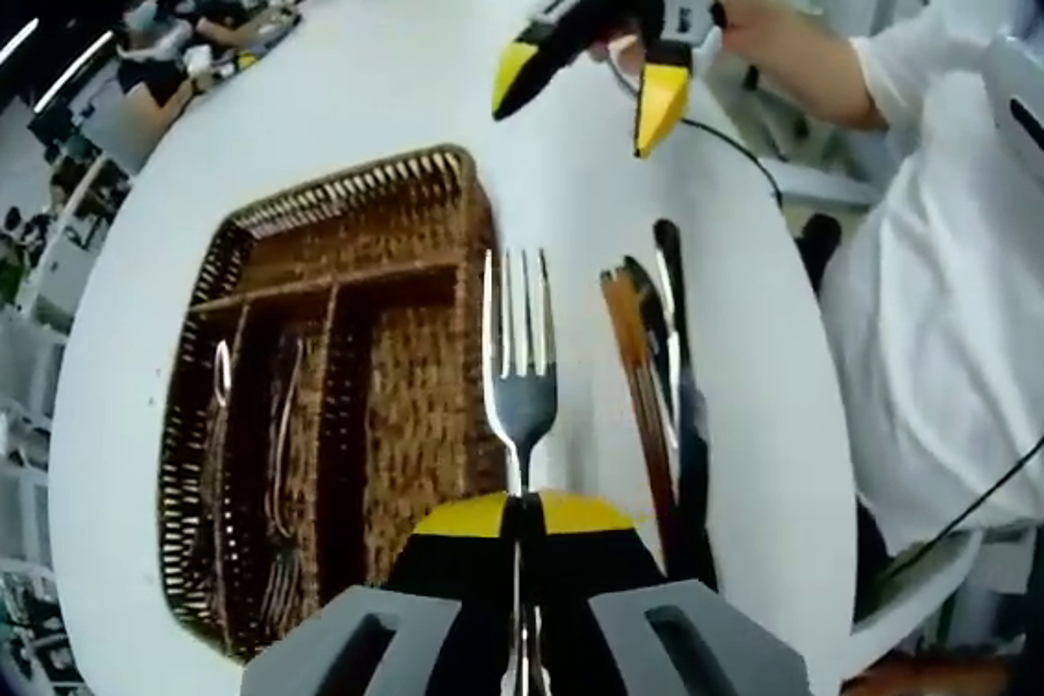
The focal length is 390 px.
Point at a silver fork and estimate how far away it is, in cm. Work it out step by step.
Location: (518, 370)
Endpoints: (485, 373), (555, 370)
Size in pixels = √((555 - 485)² + (373 - 370)²) = 70 px
Physical size ≈ 2.5 cm
Depth = focal length · physical size / size in pixels = 390 · 2.5 / 70 = 13.9 cm
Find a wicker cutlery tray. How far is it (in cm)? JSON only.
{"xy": [337, 296], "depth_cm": 20.3}
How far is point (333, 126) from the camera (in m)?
0.353
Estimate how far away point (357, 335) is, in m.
0.215
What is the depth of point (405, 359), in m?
0.213
